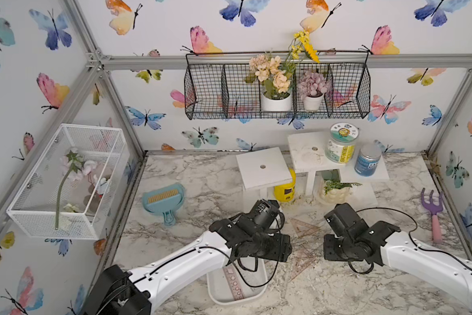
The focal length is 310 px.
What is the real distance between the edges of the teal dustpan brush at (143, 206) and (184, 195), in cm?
14.5
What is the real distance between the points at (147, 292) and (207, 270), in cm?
12.5
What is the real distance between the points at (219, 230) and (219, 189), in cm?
53.8
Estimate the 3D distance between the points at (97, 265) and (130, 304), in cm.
68.3
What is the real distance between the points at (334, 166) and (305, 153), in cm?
9.4
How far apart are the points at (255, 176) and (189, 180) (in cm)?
32.6
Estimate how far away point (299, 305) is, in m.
0.860
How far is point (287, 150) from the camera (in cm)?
95.3
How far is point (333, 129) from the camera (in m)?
0.854
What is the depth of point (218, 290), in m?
0.884
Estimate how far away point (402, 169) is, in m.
1.188
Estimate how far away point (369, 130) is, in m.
1.189
